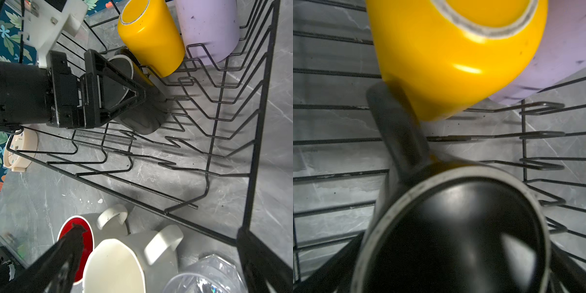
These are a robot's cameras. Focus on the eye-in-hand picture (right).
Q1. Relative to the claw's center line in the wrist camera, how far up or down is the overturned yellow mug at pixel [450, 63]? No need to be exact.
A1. 9 centimetres up

